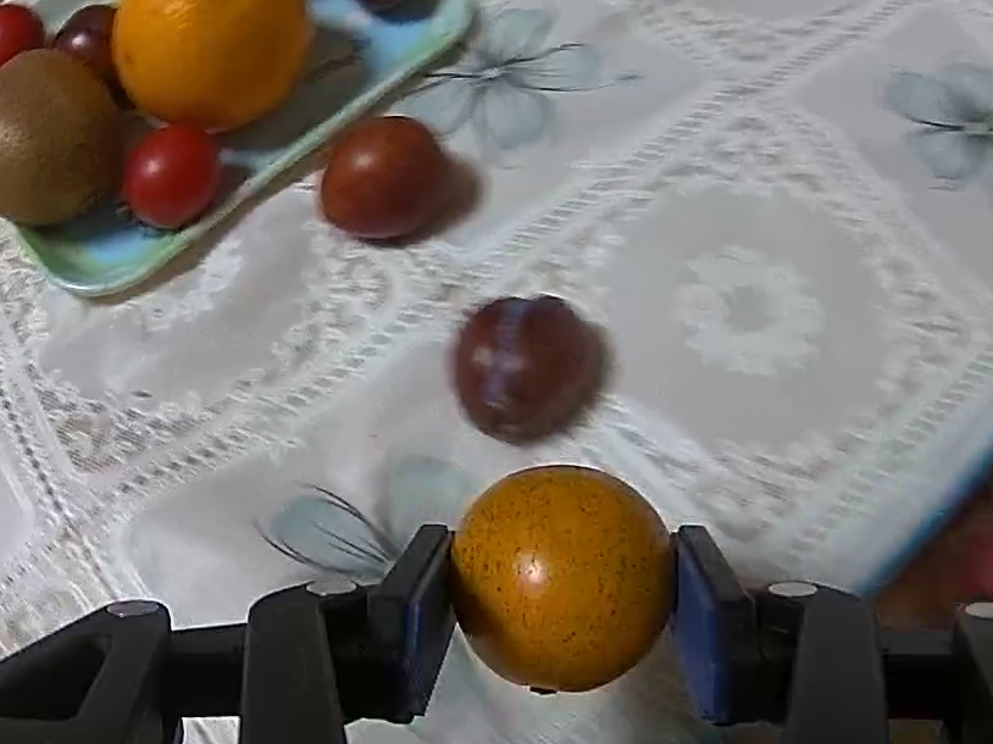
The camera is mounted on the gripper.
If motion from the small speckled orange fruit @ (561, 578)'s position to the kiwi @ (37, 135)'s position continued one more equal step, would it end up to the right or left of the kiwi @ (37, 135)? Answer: left
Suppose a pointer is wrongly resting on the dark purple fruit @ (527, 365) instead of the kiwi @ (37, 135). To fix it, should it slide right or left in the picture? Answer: left
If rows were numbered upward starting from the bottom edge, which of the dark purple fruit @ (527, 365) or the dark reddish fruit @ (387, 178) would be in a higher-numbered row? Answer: the dark reddish fruit
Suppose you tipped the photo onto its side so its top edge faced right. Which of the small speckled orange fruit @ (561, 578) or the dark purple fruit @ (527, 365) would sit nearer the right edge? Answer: the dark purple fruit
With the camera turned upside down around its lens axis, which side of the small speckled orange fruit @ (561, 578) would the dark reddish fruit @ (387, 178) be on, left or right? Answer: right
